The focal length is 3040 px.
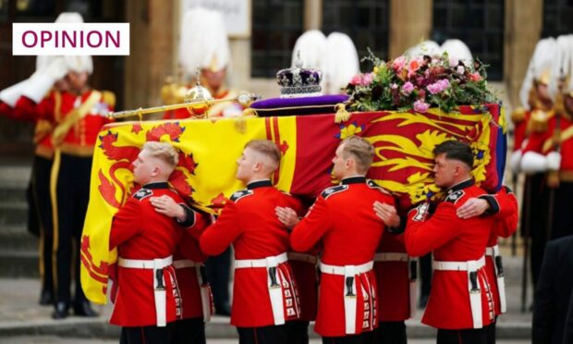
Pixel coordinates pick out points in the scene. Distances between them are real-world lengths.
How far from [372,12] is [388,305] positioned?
1399 centimetres

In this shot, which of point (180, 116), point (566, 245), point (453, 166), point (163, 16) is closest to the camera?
point (566, 245)

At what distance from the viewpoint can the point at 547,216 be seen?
27016 millimetres

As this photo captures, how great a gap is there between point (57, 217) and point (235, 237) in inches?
315

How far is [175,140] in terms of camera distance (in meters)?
18.2

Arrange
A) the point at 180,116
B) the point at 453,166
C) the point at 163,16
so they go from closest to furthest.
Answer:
the point at 453,166
the point at 180,116
the point at 163,16

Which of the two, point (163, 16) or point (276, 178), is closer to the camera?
point (276, 178)

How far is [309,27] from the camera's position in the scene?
3161 centimetres

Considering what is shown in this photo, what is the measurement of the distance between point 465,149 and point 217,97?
8376 millimetres

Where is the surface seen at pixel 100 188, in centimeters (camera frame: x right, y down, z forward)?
(-111, 10, 1809)

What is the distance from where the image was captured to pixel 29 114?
994 inches

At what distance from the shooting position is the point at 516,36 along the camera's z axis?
1268 inches

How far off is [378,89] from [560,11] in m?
14.8

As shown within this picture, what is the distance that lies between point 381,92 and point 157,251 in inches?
64.1

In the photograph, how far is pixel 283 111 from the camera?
60.2 ft

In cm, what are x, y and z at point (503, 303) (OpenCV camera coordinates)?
(133, 81, 1872)

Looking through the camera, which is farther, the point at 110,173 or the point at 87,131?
the point at 87,131

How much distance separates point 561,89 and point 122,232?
9750 mm

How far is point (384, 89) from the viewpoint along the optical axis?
59.1 feet

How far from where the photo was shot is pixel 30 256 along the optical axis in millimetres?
29391

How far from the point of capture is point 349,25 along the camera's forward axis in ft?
105

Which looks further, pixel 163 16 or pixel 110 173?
pixel 163 16

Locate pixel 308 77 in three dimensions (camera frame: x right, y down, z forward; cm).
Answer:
(13, -57, 1831)
